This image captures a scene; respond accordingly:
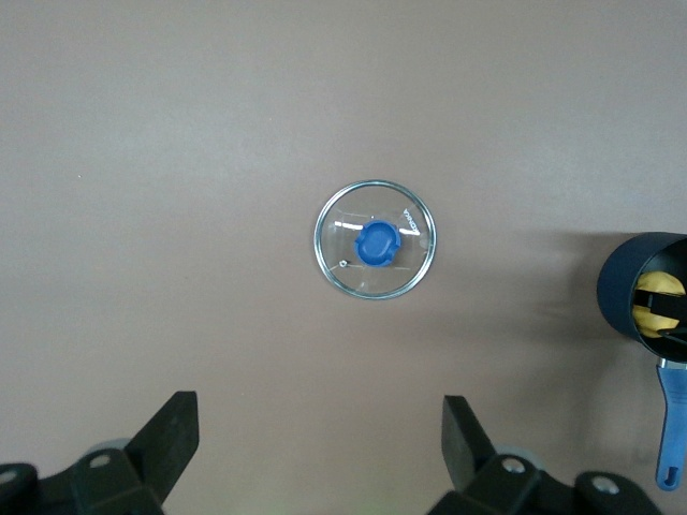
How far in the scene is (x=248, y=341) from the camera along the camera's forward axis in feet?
2.049

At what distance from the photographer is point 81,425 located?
0.647 meters

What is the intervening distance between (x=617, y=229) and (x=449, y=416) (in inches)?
23.00

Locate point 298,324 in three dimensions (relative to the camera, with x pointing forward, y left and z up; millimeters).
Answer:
(620, 71, -93)

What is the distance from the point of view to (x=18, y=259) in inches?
24.02

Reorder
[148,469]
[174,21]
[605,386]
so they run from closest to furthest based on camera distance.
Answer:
[148,469]
[174,21]
[605,386]

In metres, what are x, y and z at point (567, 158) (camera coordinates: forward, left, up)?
(0.581, -0.310, 0.146)

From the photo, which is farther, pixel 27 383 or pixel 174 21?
pixel 27 383

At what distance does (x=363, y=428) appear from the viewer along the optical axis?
2.108 ft

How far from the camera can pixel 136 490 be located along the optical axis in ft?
0.284

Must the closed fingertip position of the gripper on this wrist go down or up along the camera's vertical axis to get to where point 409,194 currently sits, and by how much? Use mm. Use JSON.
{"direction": "up", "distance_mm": 158}

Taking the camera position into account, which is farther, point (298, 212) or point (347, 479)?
point (347, 479)

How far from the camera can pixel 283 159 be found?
0.585 meters

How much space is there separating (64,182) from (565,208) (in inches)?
28.29

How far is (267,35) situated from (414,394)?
21.90 inches

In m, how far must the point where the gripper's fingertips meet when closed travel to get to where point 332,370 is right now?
0.477

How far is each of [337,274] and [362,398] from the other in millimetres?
197

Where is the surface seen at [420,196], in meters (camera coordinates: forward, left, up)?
(0.591, -0.104, 0.093)

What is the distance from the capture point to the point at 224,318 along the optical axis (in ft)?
2.033

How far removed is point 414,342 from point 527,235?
226 millimetres

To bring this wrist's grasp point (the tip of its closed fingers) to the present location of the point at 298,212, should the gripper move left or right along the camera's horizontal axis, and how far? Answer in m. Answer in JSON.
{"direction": "left", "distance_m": 0.058}

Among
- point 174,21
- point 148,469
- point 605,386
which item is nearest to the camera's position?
point 148,469

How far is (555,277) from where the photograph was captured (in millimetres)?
606

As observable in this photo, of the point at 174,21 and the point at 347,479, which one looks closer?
the point at 174,21

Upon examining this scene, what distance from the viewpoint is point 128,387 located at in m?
0.637

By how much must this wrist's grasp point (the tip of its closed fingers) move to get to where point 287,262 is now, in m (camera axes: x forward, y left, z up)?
(0.442, 0.077, 0.062)

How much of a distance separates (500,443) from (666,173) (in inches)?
18.26
